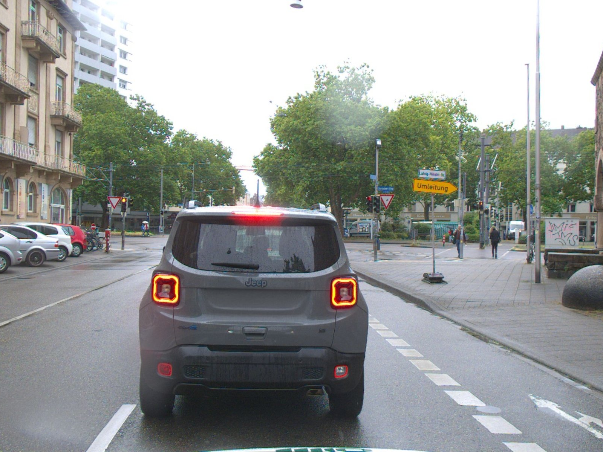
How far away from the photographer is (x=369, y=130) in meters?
69.6

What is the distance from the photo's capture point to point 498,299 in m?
12.5

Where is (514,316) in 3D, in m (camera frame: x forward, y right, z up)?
(10.56, 3.68, -1.49)

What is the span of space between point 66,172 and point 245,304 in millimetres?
39948

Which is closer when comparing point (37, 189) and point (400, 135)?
point (37, 189)

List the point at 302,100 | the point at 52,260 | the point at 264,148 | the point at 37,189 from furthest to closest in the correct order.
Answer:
the point at 264,148 > the point at 302,100 > the point at 37,189 > the point at 52,260

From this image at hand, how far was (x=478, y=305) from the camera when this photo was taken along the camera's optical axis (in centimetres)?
1206

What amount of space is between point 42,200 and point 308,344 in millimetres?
38622

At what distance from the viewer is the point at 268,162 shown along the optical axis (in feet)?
243

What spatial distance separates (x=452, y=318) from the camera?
11.1 meters

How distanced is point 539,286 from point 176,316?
12314mm

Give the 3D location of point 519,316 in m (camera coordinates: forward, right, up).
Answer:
(10.64, 3.79, -1.51)

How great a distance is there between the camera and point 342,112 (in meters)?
71.2

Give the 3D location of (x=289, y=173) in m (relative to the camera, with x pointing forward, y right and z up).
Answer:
(73.76, -1.51, 6.09)

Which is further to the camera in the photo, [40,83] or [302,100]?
[302,100]

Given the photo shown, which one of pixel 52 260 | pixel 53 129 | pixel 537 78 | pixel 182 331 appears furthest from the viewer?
pixel 53 129

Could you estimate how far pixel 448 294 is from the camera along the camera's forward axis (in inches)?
535

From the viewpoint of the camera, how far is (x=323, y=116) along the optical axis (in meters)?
72.5

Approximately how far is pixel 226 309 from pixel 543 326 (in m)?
6.95

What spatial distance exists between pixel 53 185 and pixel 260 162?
36.0 metres

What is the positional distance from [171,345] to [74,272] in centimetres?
1771

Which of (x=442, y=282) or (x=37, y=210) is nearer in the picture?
(x=442, y=282)

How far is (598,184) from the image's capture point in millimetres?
22109
